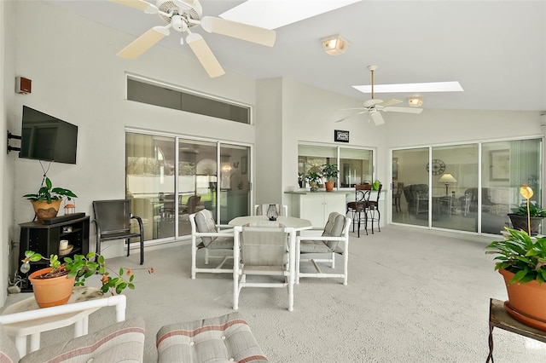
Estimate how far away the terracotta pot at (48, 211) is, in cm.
301.8
